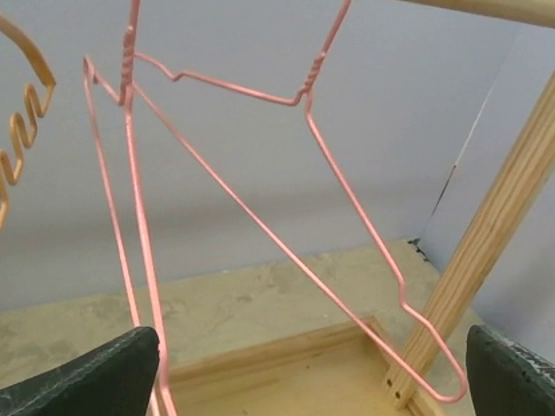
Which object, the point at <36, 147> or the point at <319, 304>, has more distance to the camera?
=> the point at <319, 304>
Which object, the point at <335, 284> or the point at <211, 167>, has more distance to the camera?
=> the point at <335, 284>
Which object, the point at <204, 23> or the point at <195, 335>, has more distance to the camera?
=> the point at <195, 335>
